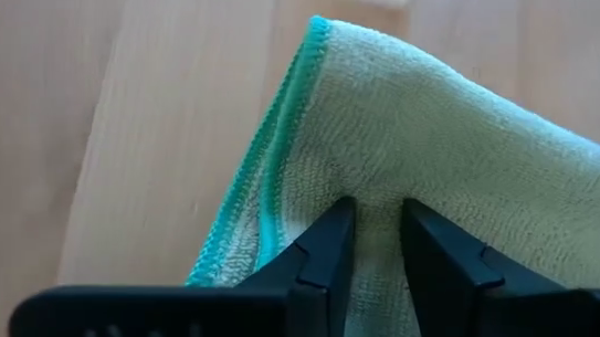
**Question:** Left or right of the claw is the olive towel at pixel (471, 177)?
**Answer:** right

